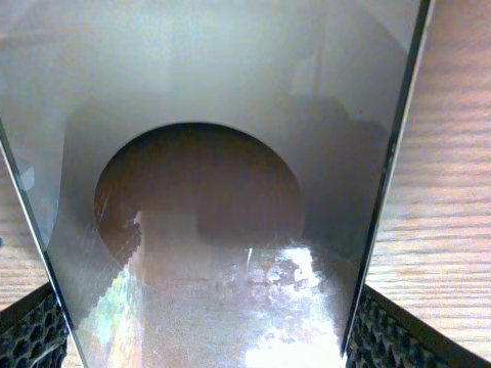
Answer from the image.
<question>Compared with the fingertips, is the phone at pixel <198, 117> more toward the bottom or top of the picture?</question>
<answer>Top.</answer>
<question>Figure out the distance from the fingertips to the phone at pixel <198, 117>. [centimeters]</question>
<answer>5.3 cm.</answer>
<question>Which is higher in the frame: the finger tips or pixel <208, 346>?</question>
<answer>The finger tips.</answer>
